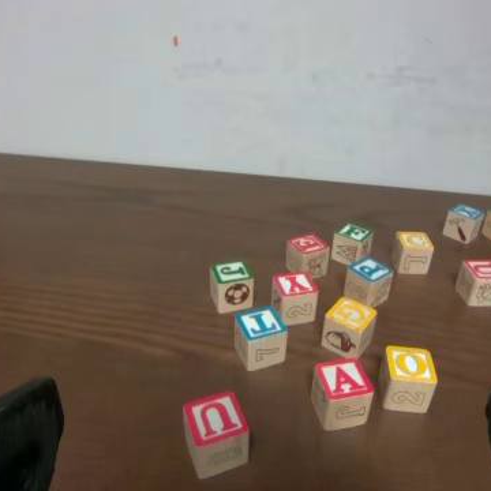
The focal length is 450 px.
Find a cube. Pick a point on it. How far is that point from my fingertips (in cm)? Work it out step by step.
Where the fingertips would meet: at (267, 403), depth ~ 9.5 cm
Cube: at (407, 379), depth ~ 27.9 cm
Forward = object depth - fingertip depth = 27.9 - 9.5 = 18.4 cm
Right of the fingertips ~ 8.6 cm
Down from the fingertips ~ 5.1 cm
Straight-line distance = sqrt(forward**2 + right**2 + down**2) = sqrt(18.4**2 + 8.6**2 + 5.1**2) = 20.9 cm
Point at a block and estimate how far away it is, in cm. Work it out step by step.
Pixel: (343, 390)
Opposite edges: (336, 360), (347, 427)
Span in pixels = sqrt((347 - 336)**2 + (427 - 360)**2) = 68 px
Actual span ~ 4.2 cm
Depth = focal length * actual span / span in pixels = 450 * 4.2 / 68 = 27.8 cm
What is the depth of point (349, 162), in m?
0.605
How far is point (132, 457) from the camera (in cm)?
25.7
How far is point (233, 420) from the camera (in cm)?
24.7
